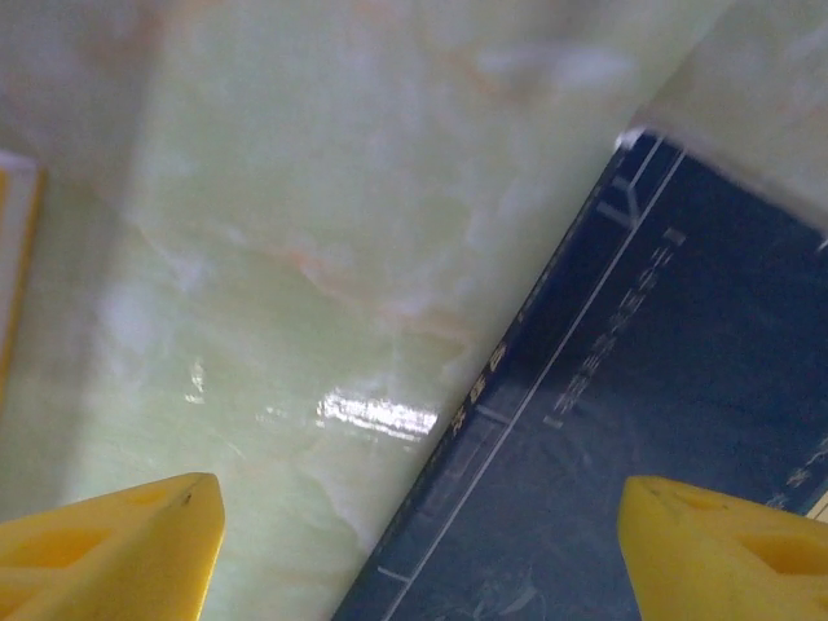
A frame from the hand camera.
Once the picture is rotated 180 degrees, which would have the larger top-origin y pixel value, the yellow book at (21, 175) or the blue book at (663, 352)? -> The yellow book
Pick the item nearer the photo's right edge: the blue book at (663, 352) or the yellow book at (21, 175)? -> The blue book
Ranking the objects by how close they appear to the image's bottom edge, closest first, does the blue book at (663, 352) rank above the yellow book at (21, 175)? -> Yes
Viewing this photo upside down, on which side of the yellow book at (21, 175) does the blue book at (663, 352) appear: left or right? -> Left
